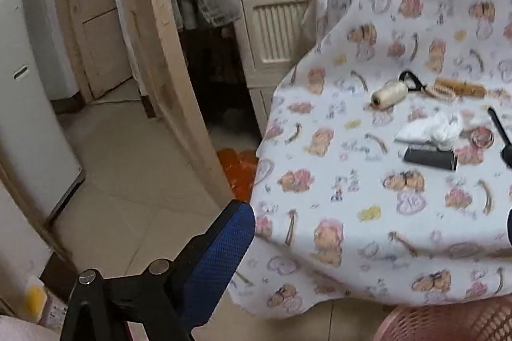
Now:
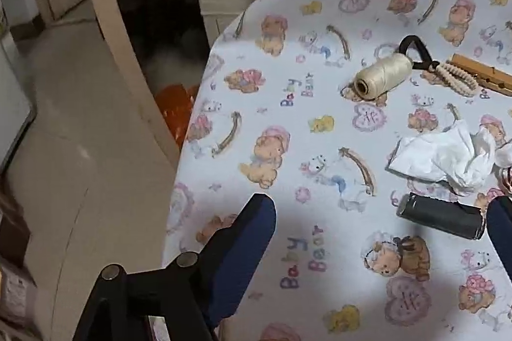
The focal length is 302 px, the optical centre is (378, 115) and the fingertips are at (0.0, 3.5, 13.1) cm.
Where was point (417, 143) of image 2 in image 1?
[412, 124]
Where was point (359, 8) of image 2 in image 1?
[369, 56]
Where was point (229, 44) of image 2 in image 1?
[286, 89]
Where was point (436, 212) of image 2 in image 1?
[424, 155]
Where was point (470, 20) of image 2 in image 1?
[443, 54]
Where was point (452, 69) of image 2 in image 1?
[436, 87]
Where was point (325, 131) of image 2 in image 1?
[355, 127]
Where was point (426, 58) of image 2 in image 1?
[417, 83]
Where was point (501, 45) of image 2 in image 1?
[470, 67]
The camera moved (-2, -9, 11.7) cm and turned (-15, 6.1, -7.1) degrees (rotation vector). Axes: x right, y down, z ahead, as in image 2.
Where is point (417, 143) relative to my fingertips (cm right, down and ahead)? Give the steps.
In image 1: (412, 124)
Lens distortion: small
With the camera's turn undone = (412, 124) rotated by (15, -6.1, 7.1) degrees = (384, 46)
Disparity in y = 46 - 143 = -97 px
Pixels from centre = 46 - 115 = -69 px
Depth = (focal length * move down - pixels from centre * move ahead) / disparity = (302 * (-9) - (-69) * 11.7) / (-97) = (-2718 - (-807.3)) / (-97) = -1910.7 / (-97) = 19.7 cm
Right of the camera = (x - centre x) * depth / focal length = (417 - 378) * 19.7 / 302 = 2.5 cm
Down from the camera = (y - centre y) * depth / focal length = (143 - 115) * 19.7 / 302 = 1.8 cm
Offset = (right, down, depth) - fingertips = (2.5, 1.8, 19.7) - (0.0, 3.5, 13.1) = (2.5, -1.7, 6.6) cm
If I closed now, would that point be between the fingertips? no
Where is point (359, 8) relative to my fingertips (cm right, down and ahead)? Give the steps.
In image 1: (369, 56)
Lens distortion: too large to triangulate
Depth ~ 23.7 cm
Right of the camera ~ -1.6 cm
Down from the camera ~ -8.9 cm
Offset = (right, down, depth) - fingertips = (-1.6, -8.9, 23.7) - (0.0, 3.5, 13.1) = (-1.6, -12.4, 10.6) cm
If I closed now, would that point be between the fingertips? no
